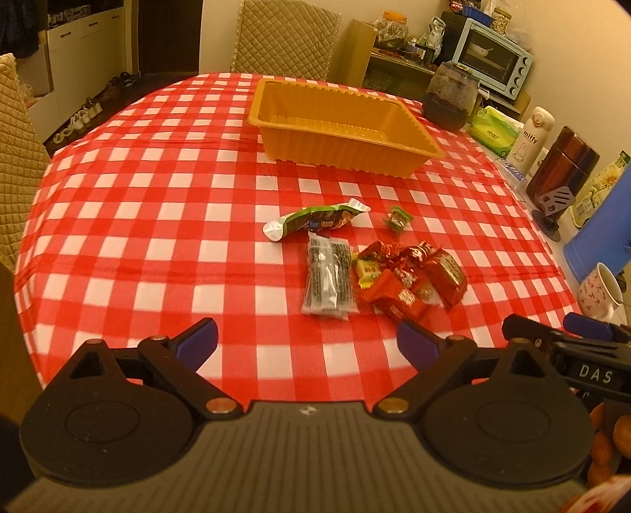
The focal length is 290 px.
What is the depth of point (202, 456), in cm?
4.3
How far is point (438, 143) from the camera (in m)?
0.573
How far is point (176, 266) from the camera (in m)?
0.266
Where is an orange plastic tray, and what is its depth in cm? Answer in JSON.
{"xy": [336, 139], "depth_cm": 36.5}
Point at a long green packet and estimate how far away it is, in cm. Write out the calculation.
Location: (334, 216)
Opposite edges: (263, 230), (369, 207)
Size in the image = √((369 − 263)² + (230 − 207)²) = 108 px
Physical size ≈ 12.3 cm
Distance from the camera = focal length × physical size ÷ size in the image = 290 × 12.3 ÷ 108 = 33.0 cm
